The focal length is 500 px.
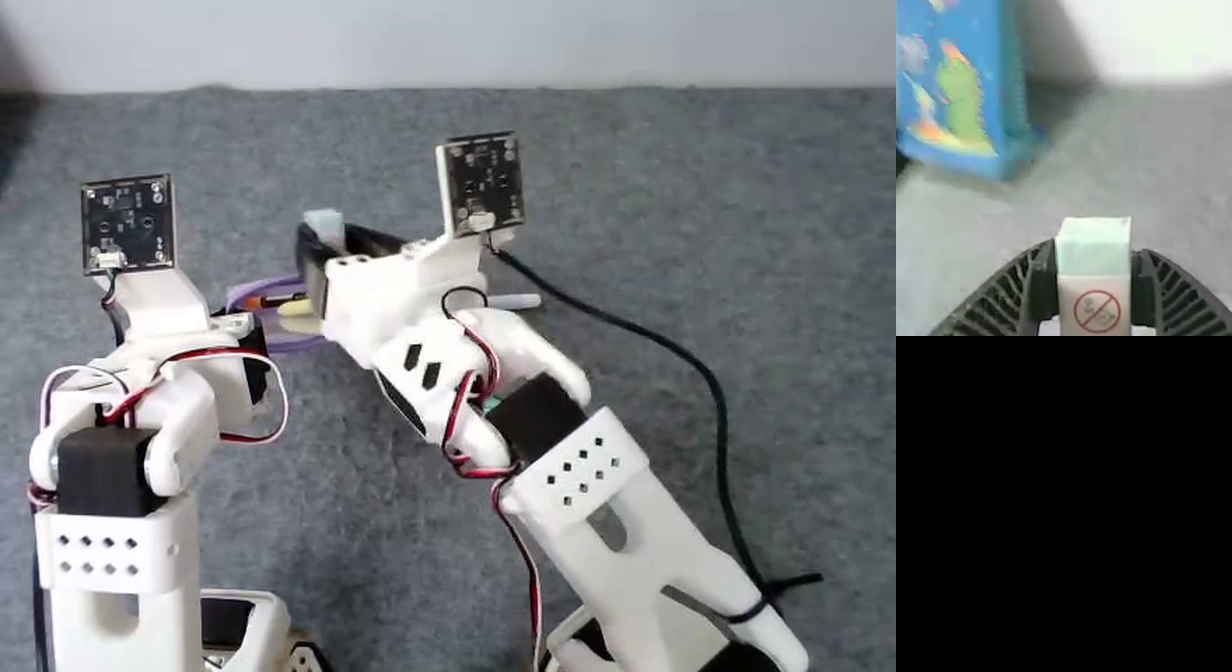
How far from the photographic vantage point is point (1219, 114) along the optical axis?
1.517 feet

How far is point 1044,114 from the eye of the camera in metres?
0.614

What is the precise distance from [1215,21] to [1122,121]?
0.142 meters

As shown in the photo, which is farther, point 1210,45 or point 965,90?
point 965,90

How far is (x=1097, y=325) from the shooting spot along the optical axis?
0.118m

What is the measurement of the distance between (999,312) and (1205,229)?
0.303 meters

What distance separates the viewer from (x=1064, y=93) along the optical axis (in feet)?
2.056

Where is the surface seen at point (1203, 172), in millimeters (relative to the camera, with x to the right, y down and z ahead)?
(120, 4, 422)

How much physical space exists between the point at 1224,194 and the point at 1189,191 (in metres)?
0.032

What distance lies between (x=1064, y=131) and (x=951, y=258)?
180 mm

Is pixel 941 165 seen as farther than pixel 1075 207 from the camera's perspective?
Yes

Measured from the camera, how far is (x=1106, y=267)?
0.111 m

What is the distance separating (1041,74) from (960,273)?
27.6 cm

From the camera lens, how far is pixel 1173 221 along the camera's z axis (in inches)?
15.74

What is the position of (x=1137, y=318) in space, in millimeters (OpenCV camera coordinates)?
(17, 36, 117)

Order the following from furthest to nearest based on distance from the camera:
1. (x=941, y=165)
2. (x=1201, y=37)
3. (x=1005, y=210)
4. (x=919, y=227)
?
(x=941, y=165), (x=919, y=227), (x=1005, y=210), (x=1201, y=37)

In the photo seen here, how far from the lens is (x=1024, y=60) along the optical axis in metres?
0.640

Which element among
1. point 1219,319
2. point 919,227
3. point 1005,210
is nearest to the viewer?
point 1219,319

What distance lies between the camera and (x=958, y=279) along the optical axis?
18.86 inches

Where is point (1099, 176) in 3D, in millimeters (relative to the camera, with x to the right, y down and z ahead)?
(34, 9, 485)

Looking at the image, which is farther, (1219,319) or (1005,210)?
(1005,210)

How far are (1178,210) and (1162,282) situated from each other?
11.92 inches

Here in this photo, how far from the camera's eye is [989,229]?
1.676ft
